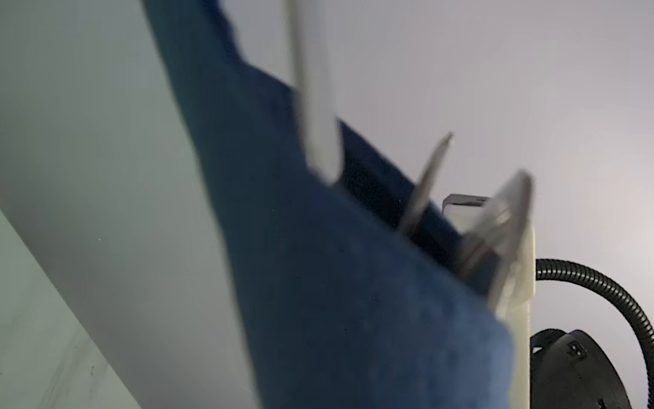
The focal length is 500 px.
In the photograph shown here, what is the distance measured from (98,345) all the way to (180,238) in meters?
0.164

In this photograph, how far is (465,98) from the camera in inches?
25.26

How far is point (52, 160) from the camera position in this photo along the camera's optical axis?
717 millimetres

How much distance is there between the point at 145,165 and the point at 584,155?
0.567m

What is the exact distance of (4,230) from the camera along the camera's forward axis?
2.055ft

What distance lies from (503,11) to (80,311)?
64.6 centimetres

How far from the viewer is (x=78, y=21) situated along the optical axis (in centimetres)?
70.5

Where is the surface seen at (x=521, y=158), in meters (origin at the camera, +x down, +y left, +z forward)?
(-0.059, -0.261, 0.634)

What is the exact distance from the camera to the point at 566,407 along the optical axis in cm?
22.3

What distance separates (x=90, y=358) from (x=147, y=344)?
0.344 feet

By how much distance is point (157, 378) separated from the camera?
710mm

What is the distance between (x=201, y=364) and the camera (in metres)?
0.704

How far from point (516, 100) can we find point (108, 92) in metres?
0.507

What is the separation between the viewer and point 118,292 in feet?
2.340

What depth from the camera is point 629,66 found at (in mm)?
608

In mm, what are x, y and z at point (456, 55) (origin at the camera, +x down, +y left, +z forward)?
(-180, -171, 641)

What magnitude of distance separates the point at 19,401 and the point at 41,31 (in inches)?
16.31

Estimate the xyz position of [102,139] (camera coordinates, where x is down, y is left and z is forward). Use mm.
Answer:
(-71, 261, 709)
